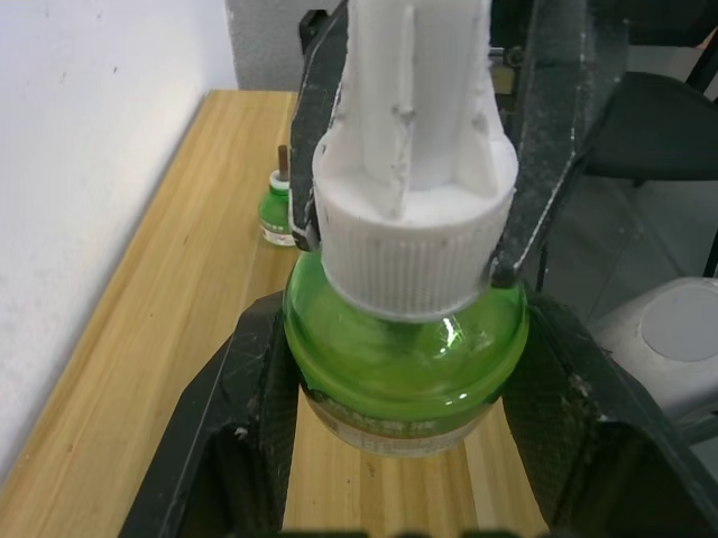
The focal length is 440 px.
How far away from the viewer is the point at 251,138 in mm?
465

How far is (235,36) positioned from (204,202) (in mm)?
395

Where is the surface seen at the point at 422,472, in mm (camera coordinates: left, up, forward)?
(-35, -110, 236)

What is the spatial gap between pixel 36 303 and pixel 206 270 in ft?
0.352

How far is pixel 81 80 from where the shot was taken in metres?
0.303

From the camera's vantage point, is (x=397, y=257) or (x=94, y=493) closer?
(x=397, y=257)

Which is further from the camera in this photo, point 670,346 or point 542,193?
point 670,346

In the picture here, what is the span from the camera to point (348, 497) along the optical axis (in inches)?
8.95

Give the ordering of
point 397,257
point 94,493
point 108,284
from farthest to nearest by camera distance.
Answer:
point 108,284 → point 94,493 → point 397,257

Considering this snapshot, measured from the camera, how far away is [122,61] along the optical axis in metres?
0.353

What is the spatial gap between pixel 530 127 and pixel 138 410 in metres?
0.267

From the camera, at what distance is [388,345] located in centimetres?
6.2

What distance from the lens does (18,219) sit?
9.72 inches

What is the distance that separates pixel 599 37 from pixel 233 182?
0.378 meters

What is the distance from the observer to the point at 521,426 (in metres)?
0.077

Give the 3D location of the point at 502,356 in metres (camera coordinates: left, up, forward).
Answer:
(-0.022, -0.014, 0.067)

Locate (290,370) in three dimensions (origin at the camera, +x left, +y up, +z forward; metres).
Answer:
(0.011, -0.018, 0.076)

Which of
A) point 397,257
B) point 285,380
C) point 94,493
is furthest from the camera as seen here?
point 94,493

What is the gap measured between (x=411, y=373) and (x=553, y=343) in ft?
0.077

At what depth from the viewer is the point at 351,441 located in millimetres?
75

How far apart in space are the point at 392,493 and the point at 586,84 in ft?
0.721

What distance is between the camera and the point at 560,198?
0.062 meters

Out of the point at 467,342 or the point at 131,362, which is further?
the point at 131,362
